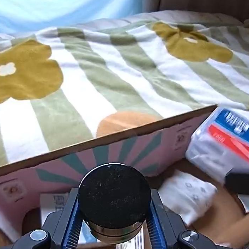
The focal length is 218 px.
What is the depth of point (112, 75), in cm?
47.9
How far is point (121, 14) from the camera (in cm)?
94.9
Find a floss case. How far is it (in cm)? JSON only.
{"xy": [238, 143], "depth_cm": 12.6}
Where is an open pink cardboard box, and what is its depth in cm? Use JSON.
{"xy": [79, 154], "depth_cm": 23.2}
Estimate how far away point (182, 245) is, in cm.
7.4
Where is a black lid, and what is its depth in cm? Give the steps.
Pixel: (114, 198)
Endpoints: (78, 196), (150, 196)
Apparent size = 150 - 78 = 72 px
True size ≈ 3.4 cm
Depth = focal length × true size / apparent size = 218 × 3.4 / 72 = 10.3 cm
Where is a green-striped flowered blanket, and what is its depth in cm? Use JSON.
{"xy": [16, 90], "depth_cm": 41.4}
